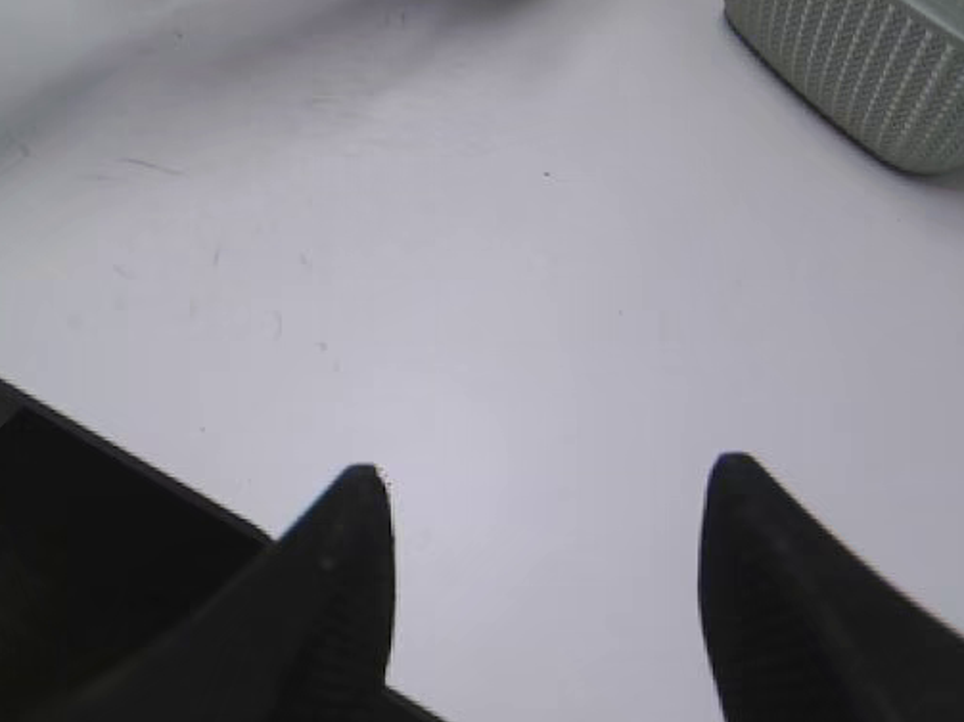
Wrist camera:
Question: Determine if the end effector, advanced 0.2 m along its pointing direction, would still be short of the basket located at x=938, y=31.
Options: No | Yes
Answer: Yes

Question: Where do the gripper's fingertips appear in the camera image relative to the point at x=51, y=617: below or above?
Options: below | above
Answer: above

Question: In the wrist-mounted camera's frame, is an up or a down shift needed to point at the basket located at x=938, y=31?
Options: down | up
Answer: up

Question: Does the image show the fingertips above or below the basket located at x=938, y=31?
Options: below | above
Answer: below

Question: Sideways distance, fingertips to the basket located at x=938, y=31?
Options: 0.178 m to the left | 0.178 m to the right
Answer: 0.178 m to the right

